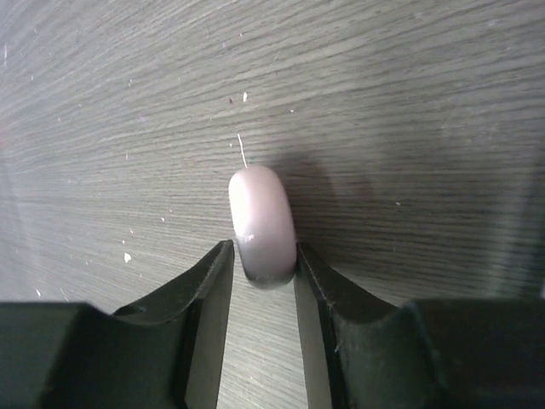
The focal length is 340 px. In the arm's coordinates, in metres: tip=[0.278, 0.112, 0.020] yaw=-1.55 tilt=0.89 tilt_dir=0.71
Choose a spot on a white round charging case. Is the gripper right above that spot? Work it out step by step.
White round charging case: pixel (260, 213)
Where the gripper would land: (277, 241)
Gap right in the image ≈ 0.018 m (measured parallel to the ground, though from here the point appears left of the landing spot)
Gap up in the image ≈ 0.024 m
Image right, in the arm's axes = (cos(yaw), sin(yaw)) = (cos(-1.55), sin(-1.55)) = (0.021, -1.000)
Image up, in the arm's axes = (-sin(yaw), cos(yaw)) = (1.000, 0.021)
Move = gap right · image right + gap up · image up = 0.018 · (0.021, -1.000) + 0.024 · (1.000, 0.021) = (0.024, -0.017) m
Target = tip + move = (0.278, 0.112) + (0.024, -0.017) = (0.302, 0.095) m
Distance to move = √(0.024² + (-0.017)²) = 0.029 m
Lined up (within 0.02 m)? 0.029 ≥ 0.02, so no
